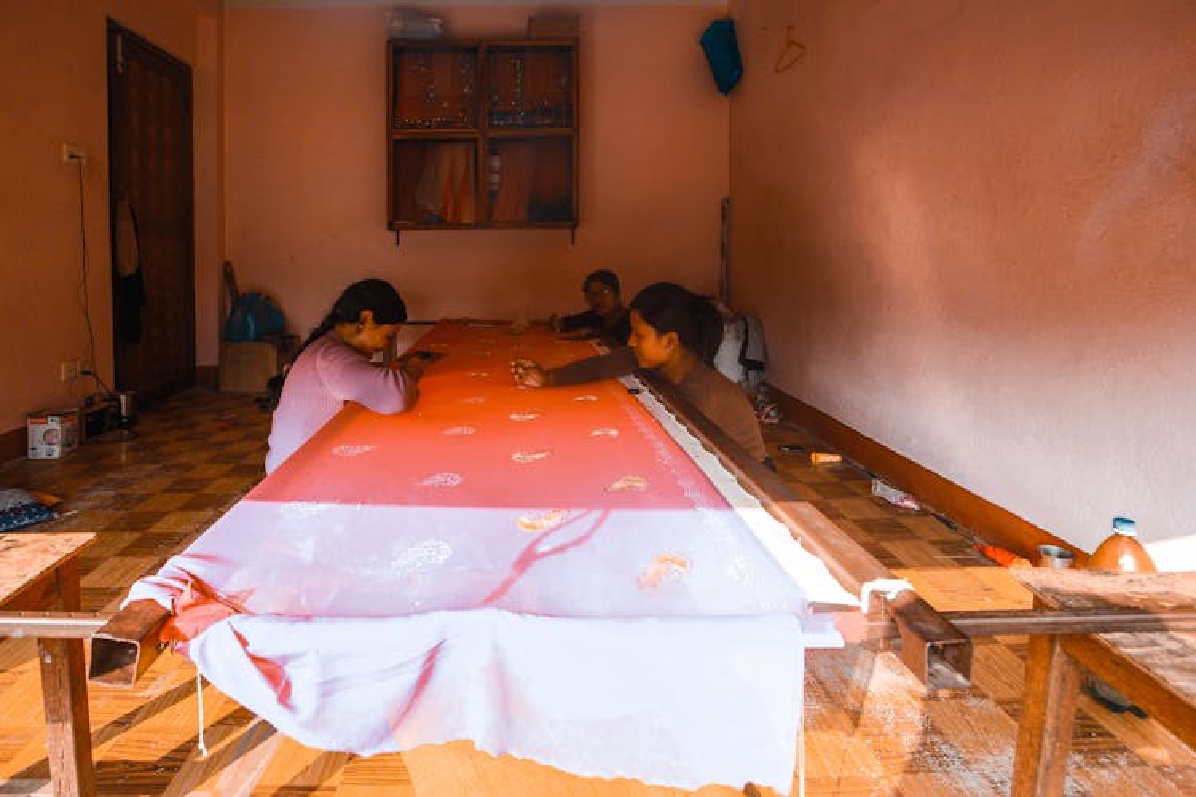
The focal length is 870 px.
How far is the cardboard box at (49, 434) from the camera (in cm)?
416.4
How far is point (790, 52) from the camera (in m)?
5.141
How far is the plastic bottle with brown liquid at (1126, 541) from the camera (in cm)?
209.4
